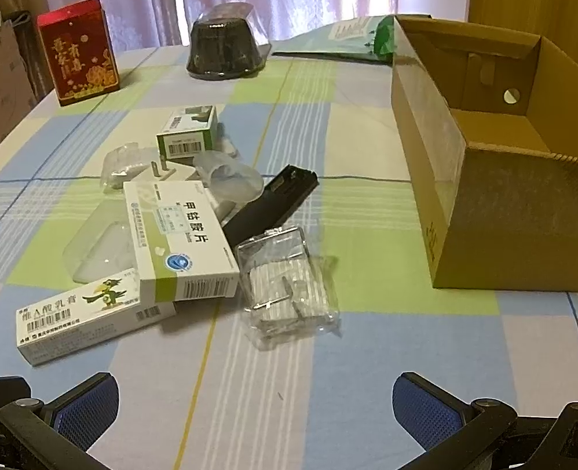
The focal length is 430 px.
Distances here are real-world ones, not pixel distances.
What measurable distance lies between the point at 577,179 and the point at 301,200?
0.816 ft

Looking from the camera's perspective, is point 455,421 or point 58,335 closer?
point 455,421

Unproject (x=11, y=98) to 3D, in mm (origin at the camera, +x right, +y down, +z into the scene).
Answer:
(-926, -488, 1207)

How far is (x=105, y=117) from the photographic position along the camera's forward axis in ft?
1.893

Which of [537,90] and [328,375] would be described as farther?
[537,90]

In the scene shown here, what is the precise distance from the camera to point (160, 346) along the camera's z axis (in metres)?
0.295

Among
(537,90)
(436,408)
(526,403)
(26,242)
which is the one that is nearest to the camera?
(436,408)

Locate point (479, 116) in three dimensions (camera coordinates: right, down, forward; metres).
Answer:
(0.262, -0.165, 0.541)

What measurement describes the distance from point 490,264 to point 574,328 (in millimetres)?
95

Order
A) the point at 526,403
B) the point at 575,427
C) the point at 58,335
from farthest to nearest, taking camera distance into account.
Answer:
the point at 58,335 → the point at 526,403 → the point at 575,427

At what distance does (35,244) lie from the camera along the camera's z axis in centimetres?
38.5

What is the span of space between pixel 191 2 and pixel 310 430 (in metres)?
1.630

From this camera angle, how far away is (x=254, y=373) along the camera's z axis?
0.914ft

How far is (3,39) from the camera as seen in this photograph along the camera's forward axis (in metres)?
1.120

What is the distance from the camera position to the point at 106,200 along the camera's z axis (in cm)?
42.7

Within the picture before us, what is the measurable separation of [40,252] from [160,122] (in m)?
0.255

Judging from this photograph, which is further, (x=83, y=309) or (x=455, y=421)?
(x=83, y=309)

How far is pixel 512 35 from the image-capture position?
18.47 inches

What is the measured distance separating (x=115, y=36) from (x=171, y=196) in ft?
5.044

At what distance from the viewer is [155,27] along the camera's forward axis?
151.5 centimetres

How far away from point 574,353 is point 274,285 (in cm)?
24.2

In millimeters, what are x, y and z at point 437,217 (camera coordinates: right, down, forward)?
(114, -15, 320)

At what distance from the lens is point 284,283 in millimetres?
321
